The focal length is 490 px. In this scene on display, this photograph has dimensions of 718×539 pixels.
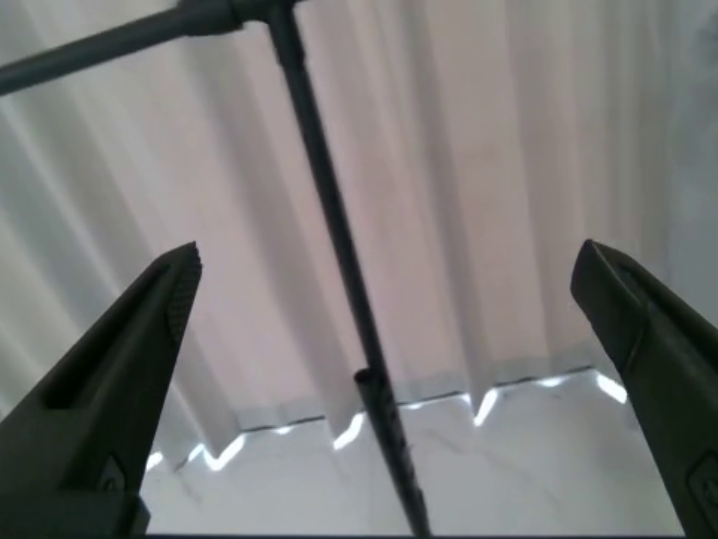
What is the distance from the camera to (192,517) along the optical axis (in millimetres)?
1346

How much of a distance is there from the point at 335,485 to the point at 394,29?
113.5 cm

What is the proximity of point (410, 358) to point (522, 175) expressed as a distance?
0.594 m

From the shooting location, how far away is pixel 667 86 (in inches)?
39.70

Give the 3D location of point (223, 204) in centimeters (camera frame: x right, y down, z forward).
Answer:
(-32.4, -15.6, 116.1)

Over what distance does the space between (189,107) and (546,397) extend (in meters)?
1.202

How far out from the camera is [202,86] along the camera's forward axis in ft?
3.432

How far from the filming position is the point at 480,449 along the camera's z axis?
4.242 feet

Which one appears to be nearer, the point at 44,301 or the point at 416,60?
the point at 416,60

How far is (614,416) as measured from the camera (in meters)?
1.267

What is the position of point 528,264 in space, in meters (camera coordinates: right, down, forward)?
(0.435, -0.013, 1.253)

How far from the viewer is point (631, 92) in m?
1.040

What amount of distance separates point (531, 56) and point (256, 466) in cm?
129.9

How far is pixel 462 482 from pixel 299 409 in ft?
1.777

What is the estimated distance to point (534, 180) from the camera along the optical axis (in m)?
1.144

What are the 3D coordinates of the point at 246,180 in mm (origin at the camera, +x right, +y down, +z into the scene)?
(-265, -209, 1141)

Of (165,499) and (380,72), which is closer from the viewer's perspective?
(380,72)

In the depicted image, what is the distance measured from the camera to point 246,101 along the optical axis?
1.090 m

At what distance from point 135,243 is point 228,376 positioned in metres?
0.484

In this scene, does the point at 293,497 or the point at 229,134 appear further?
the point at 293,497

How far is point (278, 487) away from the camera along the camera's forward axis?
4.456ft
